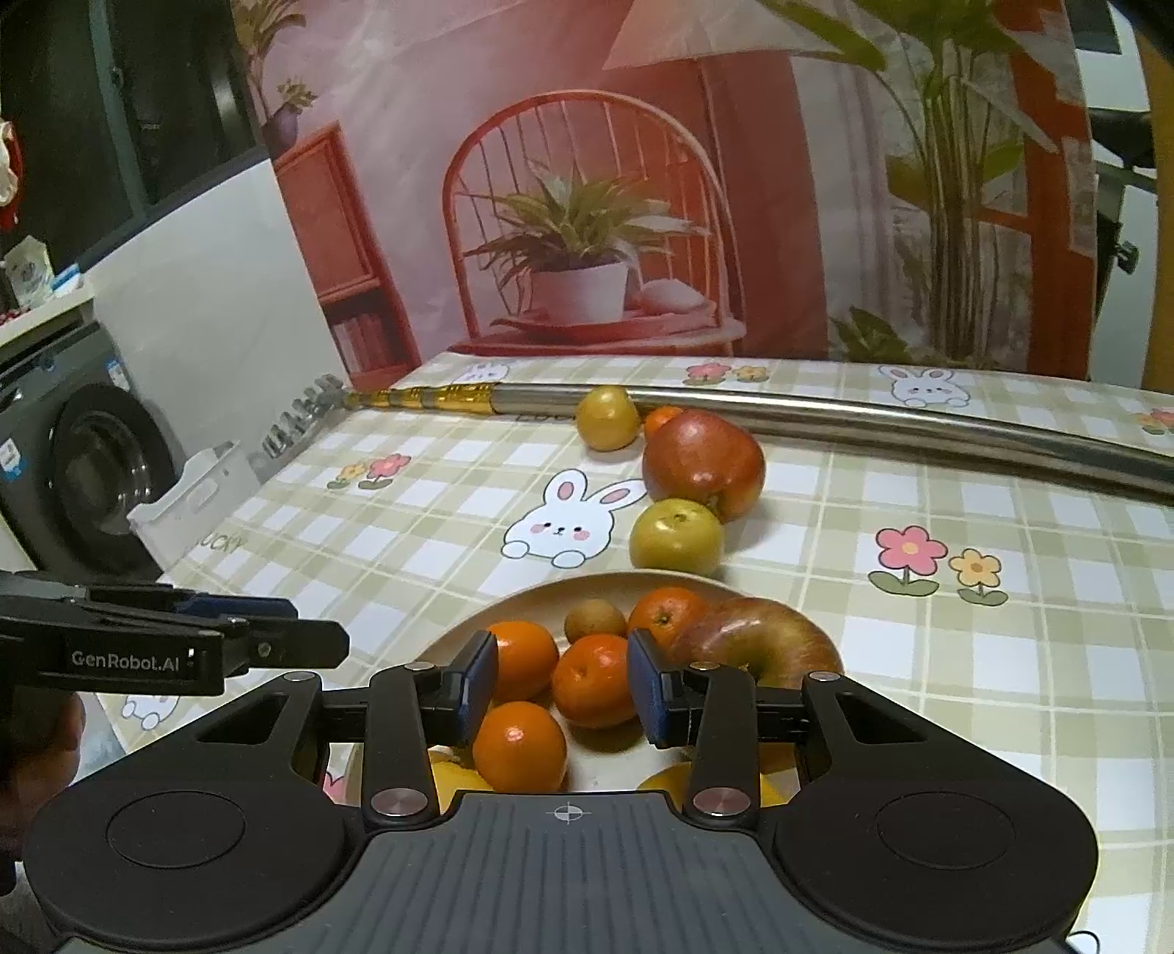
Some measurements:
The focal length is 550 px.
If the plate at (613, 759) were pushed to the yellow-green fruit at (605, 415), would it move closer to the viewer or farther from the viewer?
farther
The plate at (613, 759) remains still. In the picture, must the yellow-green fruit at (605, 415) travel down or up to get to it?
down
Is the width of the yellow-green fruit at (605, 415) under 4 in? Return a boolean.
true
